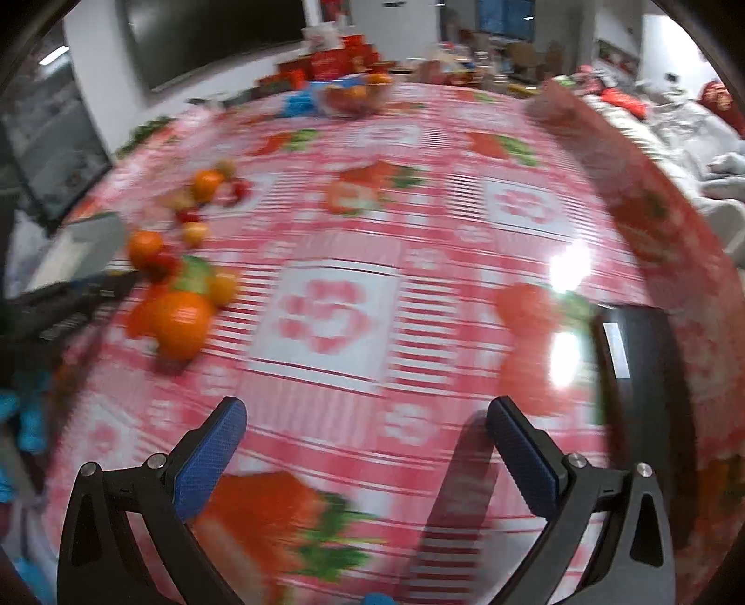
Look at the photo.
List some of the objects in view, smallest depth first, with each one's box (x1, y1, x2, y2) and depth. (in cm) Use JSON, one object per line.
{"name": "blue plastic object", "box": [173, 398, 247, 522], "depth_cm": 6.2}
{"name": "blue plastic object", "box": [491, 400, 559, 519], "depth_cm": 6.3}
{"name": "orange fruit", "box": [152, 290, 214, 361], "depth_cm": 12.4}
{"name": "orange fruit", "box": [208, 269, 238, 307], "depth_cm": 15.0}
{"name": "orange fruit", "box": [128, 230, 164, 270], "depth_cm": 16.5}
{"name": "small red fruit", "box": [151, 248, 181, 279], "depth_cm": 17.5}
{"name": "orange fruit", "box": [182, 222, 209, 248], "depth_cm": 18.7}
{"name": "small red fruit", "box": [176, 209, 201, 224], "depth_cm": 20.0}
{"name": "small red fruit", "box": [232, 179, 253, 201], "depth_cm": 21.5}
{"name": "orange fruit", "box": [191, 169, 225, 204], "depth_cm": 21.7}
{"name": "orange fruit", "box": [346, 85, 367, 101], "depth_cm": 29.7}
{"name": "orange fruit", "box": [366, 73, 393, 84], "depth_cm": 30.4}

